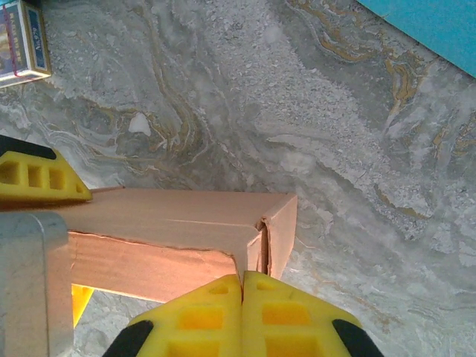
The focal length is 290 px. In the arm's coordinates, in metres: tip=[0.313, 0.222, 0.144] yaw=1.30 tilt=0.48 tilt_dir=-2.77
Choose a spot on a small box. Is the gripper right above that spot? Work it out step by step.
Small box: pixel (24, 50)
Spot straight below the gripper: (287, 222)
Gap right in the image ≈ -0.222 m
Gap up in the image ≈ 0.139 m
Image right, in the arm's axes = (cos(yaw), sin(yaw)) = (cos(1.30), sin(1.30)) = (0.267, 0.964)
Image up, in the arm's axes = (-sin(yaw), cos(yaw)) = (-0.964, 0.267)
Move = gap right × image right + gap up × image up = -0.222 × (0.267, 0.964) + 0.139 × (-0.964, 0.267) = (-0.193, -0.177) m
Goal = tip + move = (0.313, 0.222) + (-0.193, -0.177) = (0.120, 0.045) m
Length of the move = √((-0.193)² + (-0.177)²) = 0.262 m
Lined up (within 0.02 m)? 0.262 ≥ 0.02, so no
